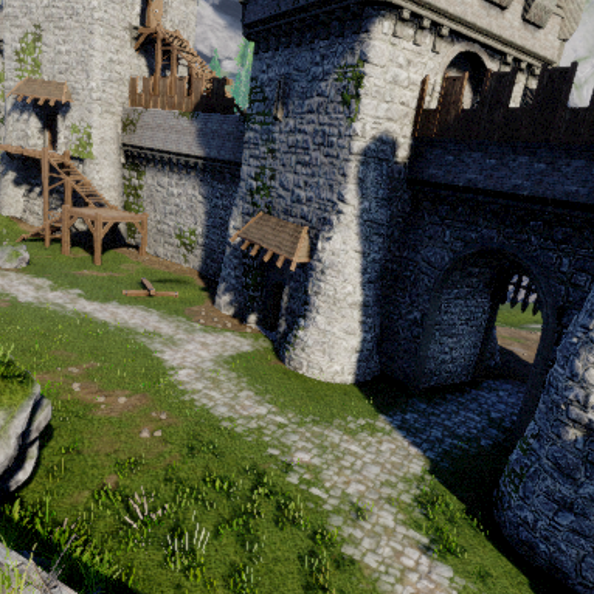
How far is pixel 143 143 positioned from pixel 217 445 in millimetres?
27986

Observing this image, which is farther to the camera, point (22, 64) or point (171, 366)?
point (22, 64)

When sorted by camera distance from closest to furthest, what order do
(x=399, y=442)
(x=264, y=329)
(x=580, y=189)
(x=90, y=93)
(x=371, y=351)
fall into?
(x=580, y=189) → (x=399, y=442) → (x=371, y=351) → (x=264, y=329) → (x=90, y=93)

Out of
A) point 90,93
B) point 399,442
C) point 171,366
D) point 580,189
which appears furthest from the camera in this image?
point 90,93

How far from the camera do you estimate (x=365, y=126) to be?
1861 centimetres

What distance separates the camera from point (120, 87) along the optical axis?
123 feet

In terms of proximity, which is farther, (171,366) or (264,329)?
(264,329)

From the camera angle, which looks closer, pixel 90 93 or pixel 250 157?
pixel 250 157

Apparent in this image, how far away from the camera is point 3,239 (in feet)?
121

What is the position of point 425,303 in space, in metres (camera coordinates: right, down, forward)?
(5.32, 0.29, 20.05)

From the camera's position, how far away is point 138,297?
2818 cm

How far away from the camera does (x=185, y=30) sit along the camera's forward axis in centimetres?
4165

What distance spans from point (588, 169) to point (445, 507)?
10.4 m

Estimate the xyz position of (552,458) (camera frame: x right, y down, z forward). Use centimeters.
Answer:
(609, 384, 1127)

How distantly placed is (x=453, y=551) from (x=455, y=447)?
17.2 ft

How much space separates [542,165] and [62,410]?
1651cm

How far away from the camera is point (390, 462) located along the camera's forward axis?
14.9 meters

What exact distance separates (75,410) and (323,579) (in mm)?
9492

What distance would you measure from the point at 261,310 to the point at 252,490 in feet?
45.9

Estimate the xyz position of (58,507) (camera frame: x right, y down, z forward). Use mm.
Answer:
(-5394, 4821, 11349)

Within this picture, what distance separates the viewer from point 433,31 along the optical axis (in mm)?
18930

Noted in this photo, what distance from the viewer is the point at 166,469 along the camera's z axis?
13228 mm

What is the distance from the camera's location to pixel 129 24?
3690cm
